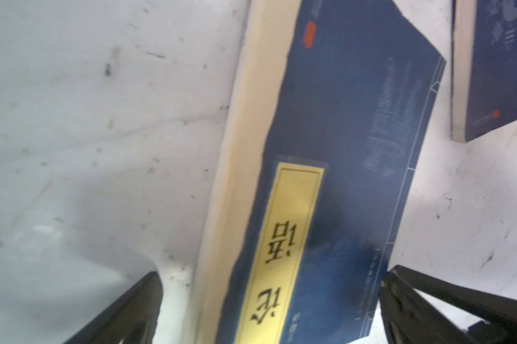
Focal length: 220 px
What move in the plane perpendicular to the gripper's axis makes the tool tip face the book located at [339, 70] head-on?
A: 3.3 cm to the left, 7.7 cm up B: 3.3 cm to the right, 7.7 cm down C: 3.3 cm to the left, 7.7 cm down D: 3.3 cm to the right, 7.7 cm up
D
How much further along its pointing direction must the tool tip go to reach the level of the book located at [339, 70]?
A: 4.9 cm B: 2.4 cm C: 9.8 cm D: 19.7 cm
A
